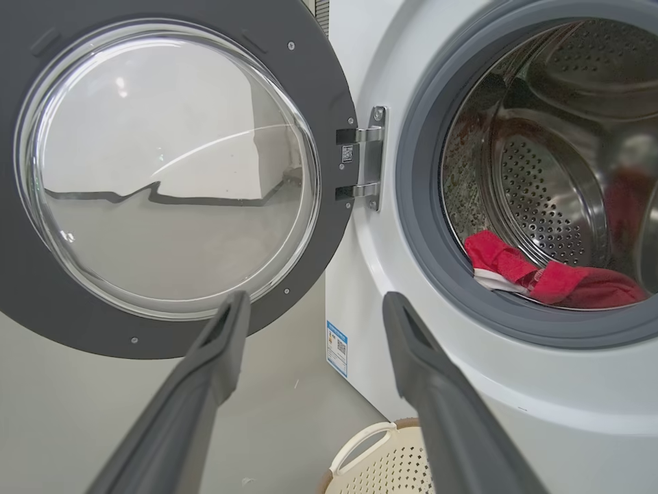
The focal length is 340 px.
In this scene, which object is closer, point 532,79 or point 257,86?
point 257,86

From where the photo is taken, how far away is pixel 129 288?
35.2cm

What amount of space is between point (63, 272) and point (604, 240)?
0.781 metres

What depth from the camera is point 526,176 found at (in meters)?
0.655

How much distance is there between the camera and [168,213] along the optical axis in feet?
1.138

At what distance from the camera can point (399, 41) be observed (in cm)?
38.6

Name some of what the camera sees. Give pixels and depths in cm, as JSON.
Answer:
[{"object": "drum", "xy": [552, 191], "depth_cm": 62.8}]

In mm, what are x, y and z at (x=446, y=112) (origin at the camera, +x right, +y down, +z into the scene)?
(145, -165, 422)

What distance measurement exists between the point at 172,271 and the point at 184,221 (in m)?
0.060

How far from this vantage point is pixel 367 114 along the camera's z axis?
0.450 meters

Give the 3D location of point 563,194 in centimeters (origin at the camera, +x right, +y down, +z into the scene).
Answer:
(41.7, -9.3, 61.7)

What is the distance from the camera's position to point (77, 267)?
0.322 meters

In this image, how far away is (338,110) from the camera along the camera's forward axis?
410mm

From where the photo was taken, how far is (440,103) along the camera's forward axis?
39.6 centimetres

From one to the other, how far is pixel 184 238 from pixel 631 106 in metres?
0.648

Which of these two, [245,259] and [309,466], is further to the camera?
[309,466]

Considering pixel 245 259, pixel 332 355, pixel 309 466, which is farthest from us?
pixel 332 355

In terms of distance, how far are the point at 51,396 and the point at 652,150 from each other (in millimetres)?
1099
